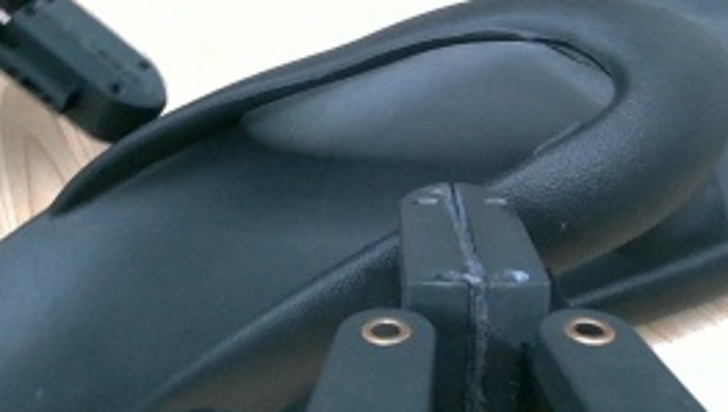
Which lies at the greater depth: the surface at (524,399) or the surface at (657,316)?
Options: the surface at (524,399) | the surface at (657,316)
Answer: the surface at (657,316)
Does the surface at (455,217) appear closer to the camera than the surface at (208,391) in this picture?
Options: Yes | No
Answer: Yes
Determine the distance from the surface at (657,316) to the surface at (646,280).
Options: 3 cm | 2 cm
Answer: 2 cm
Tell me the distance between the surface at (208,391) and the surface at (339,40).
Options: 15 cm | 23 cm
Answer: 15 cm
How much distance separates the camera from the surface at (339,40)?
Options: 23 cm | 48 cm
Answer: 23 cm
